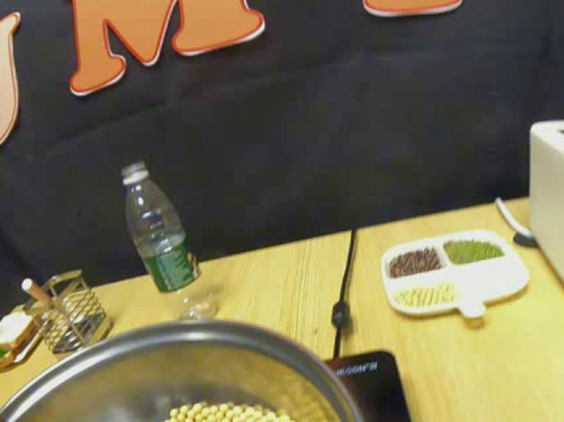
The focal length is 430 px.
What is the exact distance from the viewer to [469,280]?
39.7 cm

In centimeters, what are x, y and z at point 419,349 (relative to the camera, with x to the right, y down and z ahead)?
(12.0, 14.2, 34.2)

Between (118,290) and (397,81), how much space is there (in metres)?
0.623

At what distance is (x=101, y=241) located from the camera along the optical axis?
76.5 centimetres

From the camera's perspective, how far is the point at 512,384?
26.2 cm

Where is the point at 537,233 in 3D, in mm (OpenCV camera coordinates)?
(292, 23, 419)

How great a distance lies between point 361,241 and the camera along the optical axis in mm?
601

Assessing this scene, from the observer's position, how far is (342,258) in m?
0.569

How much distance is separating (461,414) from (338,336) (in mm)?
157

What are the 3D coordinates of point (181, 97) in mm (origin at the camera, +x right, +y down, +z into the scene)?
(-176, -212, 658)

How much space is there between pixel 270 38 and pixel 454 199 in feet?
1.424

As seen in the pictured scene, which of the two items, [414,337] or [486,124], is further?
[486,124]

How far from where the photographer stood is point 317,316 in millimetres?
449

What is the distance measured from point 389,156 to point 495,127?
18.7cm

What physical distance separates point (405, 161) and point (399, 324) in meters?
0.358

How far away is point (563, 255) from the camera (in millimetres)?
333

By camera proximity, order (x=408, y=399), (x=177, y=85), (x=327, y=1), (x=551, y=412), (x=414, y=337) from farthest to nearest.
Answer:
(x=177, y=85) → (x=327, y=1) → (x=414, y=337) → (x=408, y=399) → (x=551, y=412)

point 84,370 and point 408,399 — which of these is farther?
point 408,399

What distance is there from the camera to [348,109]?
0.639 m

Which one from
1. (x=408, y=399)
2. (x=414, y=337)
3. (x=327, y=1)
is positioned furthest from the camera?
(x=327, y=1)

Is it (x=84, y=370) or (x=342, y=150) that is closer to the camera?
(x=84, y=370)

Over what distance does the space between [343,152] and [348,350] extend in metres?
0.388

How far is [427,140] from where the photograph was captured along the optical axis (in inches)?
25.18
